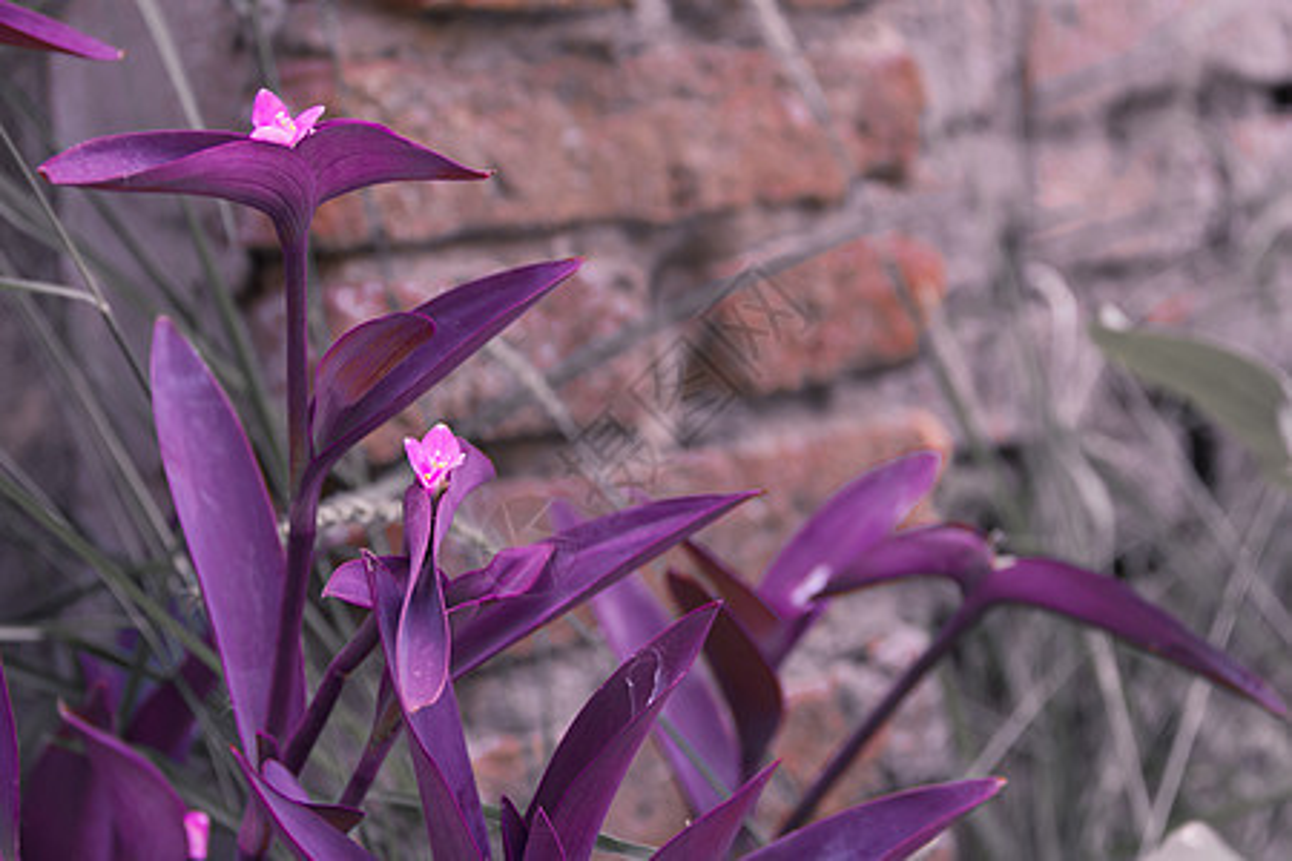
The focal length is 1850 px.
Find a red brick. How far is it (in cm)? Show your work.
Location: (612, 130)
Edge pixels: (297, 101), (917, 119)
Apparent size = sqrt((917 - 297)^2 + (119 - 101)^2) = 620 px
Actual size: about 21.0 cm
Depth = focal length * actual size / apparent size = 1850 * 21.0 / 620 = 62.7 cm
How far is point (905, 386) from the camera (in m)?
0.725
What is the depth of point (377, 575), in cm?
31.3
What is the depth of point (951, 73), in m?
0.800
